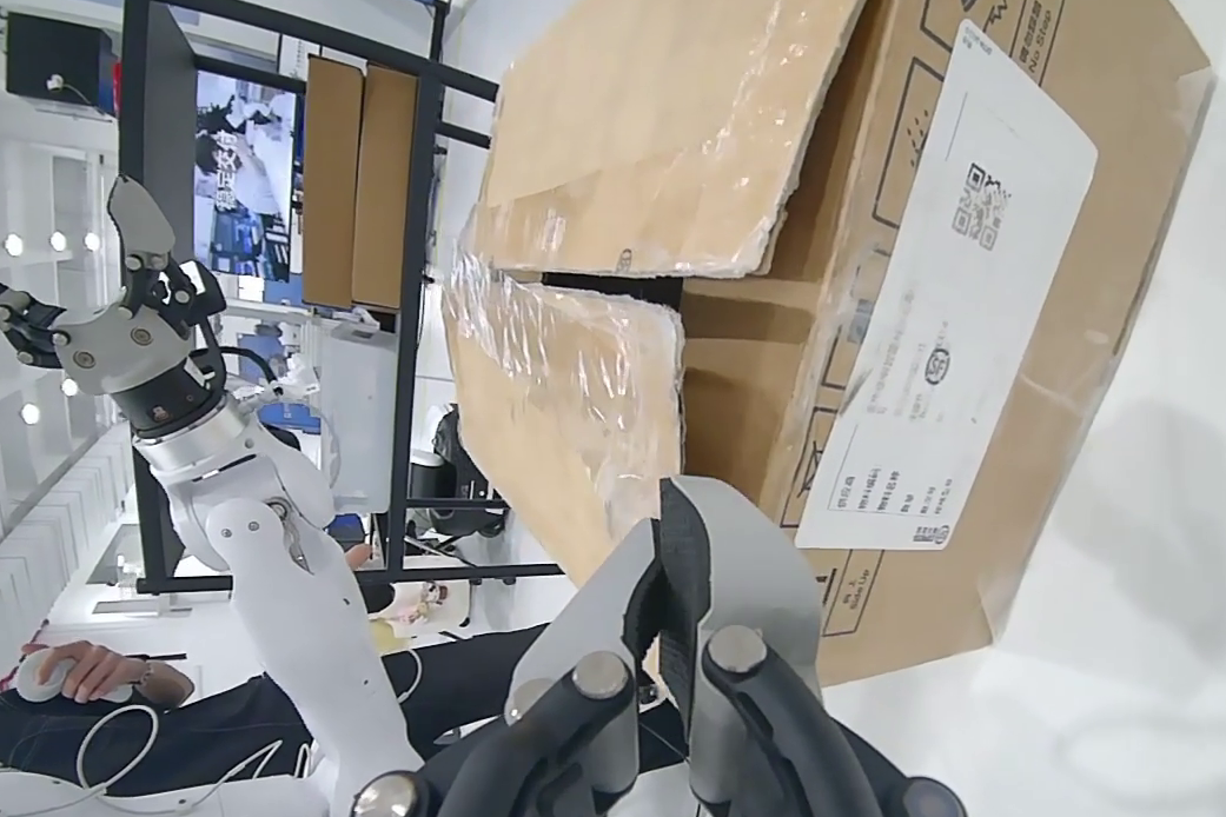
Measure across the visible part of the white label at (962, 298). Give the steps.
Real size ≈ 13.6 cm
Edges: (882, 549), (1032, 81)
Size in pixels = √((1032 − 882)² + (549 − 81)²) = 491 px
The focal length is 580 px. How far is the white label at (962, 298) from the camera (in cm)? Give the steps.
Depth = focal length × real size / size in pixels = 580 × 13.6 / 491 = 16.1 cm
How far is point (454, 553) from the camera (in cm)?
213.7
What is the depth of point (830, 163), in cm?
12.9
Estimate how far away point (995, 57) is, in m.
0.133
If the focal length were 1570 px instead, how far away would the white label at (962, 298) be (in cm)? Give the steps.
Depth = focal length × real size / size in pixels = 1570 × 13.6 / 491 = 43.5 cm
